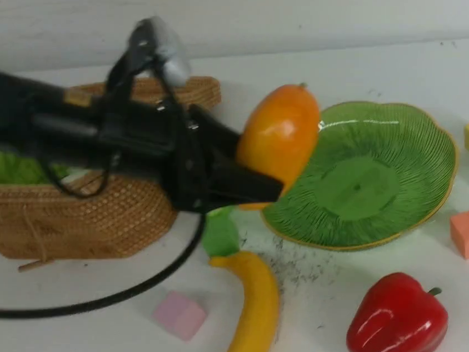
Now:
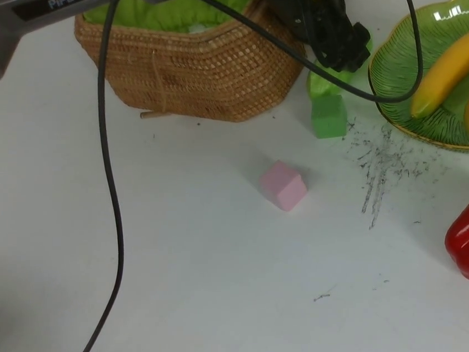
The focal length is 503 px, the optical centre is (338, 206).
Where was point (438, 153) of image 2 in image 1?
[330, 254]
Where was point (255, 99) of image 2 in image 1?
[143, 231]
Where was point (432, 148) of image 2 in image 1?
[323, 251]
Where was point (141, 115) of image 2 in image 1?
[21, 268]
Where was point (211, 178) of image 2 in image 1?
[104, 321]
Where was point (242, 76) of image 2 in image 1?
[124, 212]
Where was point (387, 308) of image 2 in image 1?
out of view
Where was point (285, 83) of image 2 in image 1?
[172, 210]
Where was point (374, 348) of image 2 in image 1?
out of view
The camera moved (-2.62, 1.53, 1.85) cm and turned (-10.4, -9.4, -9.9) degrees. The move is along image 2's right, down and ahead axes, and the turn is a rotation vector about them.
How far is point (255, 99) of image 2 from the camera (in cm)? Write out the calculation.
Same point in image 1: (143, 231)
Lens distortion: small
With the camera's turn undone = (143, 231) rotated by (10.4, 9.4, 9.9) degrees = (237, 115)
Disparity in x = 237 - 255 = -18 px
Pixels from centre = 237 - 338 = -101 px
Depth = (focal length * move right - pixels from centre * move ahead) / disparity = (503 * (-2.62) - (-101) * 1.85) / (-18) = (-1317.86 - (-186.85)) / (-18) = -1131.01 / (-18) = 62.8 cm
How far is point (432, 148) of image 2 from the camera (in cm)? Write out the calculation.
Same point in image 1: (323, 251)
Lens distortion: small
With the camera's turn undone = (323, 251) rotated by (10.4, 9.4, 9.9) degrees = (406, 164)
Disparity in x = 406 - 432 = -26 px
Pixels from centre = 406 - 338 = 68 px
Depth = (focal length * move right - pixels from centre * move ahead) / disparity = (503 * (-2.62) - 68 * 1.85) / (-26) = (-1317.86 - 125.8) / (-26) = -1443.66 / (-26) = 55.5 cm
